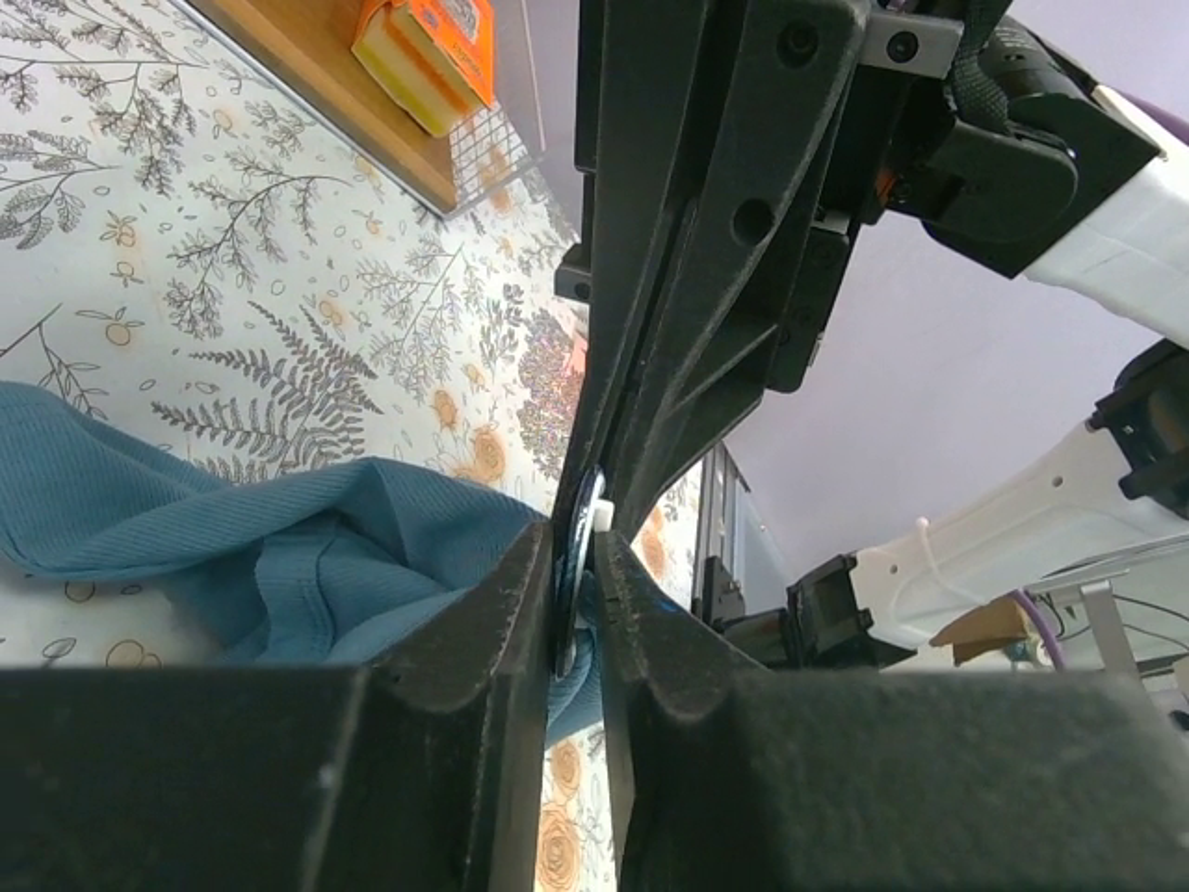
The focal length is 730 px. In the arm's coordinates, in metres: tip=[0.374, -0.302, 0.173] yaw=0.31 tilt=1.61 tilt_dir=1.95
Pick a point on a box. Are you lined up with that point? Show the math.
Box: pixel (428, 51)
Spot straight below the gripper: (573, 540)
Offset right in the image: about -0.036 m
Offset up in the image: about 0.359 m
Image right, in the arm's axes = (cos(yaw), sin(yaw)) = (cos(0.31), sin(0.31)) = (0.952, 0.305)
Image up, in the arm's axes = (-sin(yaw), cos(yaw)) = (-0.305, 0.952)
Move = offset right * image right + offset up * image up = -0.036 * (0.952, 0.305) + 0.359 * (-0.305, 0.952) = (-0.144, 0.331) m
Goal = tip + move = (0.374, -0.302) + (-0.144, 0.331) = (0.230, 0.029) m
Distance to move = sqrt((-0.144)^2 + 0.331^2) = 0.361 m
Lined up (within 0.02 m)? 0.361 >= 0.02, so no
